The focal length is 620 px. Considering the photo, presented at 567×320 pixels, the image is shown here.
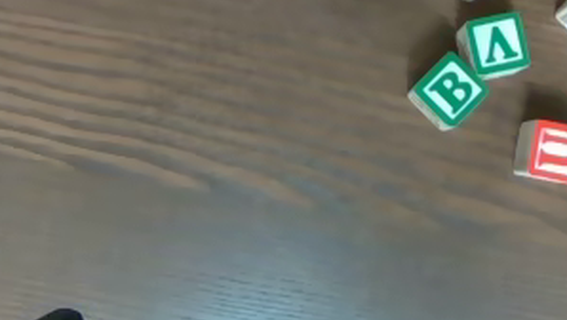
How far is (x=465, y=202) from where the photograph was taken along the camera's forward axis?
13.53 inches

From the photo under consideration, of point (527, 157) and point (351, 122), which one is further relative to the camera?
point (351, 122)

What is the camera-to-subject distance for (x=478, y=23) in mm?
313

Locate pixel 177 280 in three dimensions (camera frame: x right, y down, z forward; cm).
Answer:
(-5.6, 6.7, 36.0)

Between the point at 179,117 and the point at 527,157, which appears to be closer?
the point at 527,157

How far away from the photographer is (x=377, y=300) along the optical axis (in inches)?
13.73

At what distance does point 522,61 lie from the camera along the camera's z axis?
31.1 centimetres

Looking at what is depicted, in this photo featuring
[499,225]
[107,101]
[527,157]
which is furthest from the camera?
[107,101]

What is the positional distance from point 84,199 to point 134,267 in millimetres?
47

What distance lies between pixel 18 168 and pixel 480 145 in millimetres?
259

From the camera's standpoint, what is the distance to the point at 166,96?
361 mm

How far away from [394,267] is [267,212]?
78 mm

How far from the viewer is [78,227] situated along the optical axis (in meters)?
0.36

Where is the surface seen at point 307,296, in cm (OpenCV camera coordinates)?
(1.5, 7.6, 35.3)

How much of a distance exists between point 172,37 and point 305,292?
0.531 ft

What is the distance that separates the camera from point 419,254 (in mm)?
346

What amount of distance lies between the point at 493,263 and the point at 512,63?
114mm

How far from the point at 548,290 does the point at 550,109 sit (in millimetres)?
104

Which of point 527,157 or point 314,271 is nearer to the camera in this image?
point 527,157

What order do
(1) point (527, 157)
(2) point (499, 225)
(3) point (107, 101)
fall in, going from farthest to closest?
(3) point (107, 101)
(2) point (499, 225)
(1) point (527, 157)

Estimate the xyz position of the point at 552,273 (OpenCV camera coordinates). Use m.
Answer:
(0.154, 0.065, 0.339)

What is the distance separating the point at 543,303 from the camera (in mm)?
339

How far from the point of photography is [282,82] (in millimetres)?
354
